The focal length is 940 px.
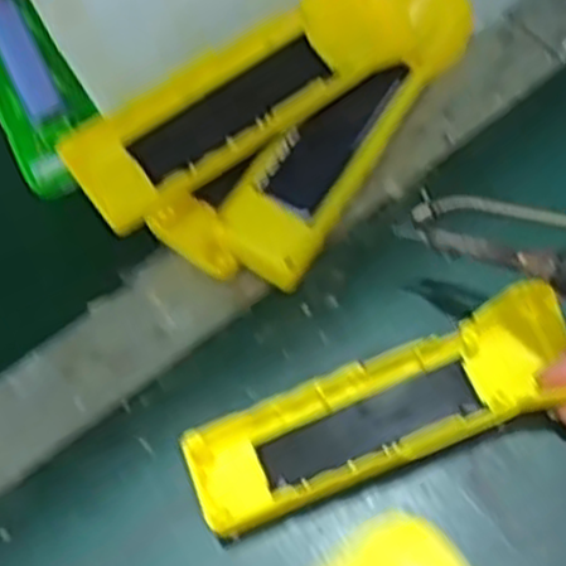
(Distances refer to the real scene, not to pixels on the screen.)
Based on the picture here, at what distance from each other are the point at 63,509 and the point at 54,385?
0.05m

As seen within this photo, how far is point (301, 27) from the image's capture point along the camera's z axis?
42.9 centimetres

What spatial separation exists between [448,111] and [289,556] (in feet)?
0.73

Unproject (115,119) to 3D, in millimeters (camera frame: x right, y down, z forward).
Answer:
(-69, -67, 415)

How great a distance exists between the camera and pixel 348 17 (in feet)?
1.41

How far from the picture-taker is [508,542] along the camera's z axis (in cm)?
35.4

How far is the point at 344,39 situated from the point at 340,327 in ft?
0.41

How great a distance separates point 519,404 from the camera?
1.172ft

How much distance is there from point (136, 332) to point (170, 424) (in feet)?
0.15

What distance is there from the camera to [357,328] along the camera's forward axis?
408 mm

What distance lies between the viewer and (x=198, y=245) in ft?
1.35

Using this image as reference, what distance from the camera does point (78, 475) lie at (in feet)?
1.29

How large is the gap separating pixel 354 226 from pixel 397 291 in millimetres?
39

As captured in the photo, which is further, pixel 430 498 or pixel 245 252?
pixel 245 252

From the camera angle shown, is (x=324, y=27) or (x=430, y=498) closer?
(x=430, y=498)

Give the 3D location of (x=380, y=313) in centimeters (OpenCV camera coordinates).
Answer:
(4.2, 1.3, 40.9)

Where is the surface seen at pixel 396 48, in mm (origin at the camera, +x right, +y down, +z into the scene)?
(52, -105, 438)

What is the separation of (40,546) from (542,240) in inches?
9.08

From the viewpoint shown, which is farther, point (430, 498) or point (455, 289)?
point (455, 289)

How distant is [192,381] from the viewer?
1.324 feet

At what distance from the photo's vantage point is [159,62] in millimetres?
438
